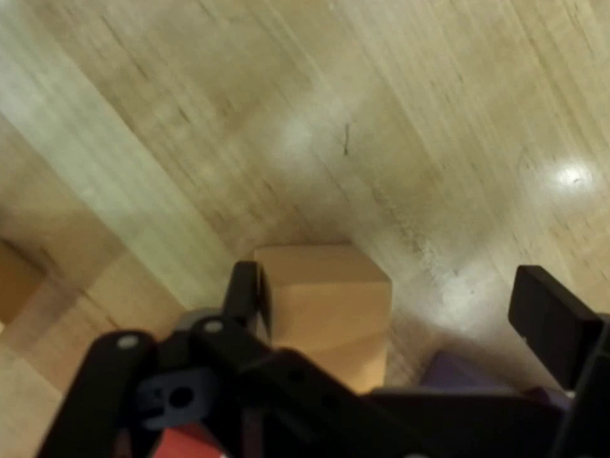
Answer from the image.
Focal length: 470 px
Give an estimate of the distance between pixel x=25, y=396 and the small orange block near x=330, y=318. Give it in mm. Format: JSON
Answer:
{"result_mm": 113}
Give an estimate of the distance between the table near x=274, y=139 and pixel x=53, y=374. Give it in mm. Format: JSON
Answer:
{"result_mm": 113}
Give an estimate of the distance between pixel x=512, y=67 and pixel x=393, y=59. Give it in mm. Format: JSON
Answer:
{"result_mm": 46}
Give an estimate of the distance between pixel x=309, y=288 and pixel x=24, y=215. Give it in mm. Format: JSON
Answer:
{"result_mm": 94}
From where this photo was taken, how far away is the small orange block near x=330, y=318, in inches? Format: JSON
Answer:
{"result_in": 5.4}
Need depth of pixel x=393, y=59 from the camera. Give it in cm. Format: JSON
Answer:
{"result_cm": 16.0}
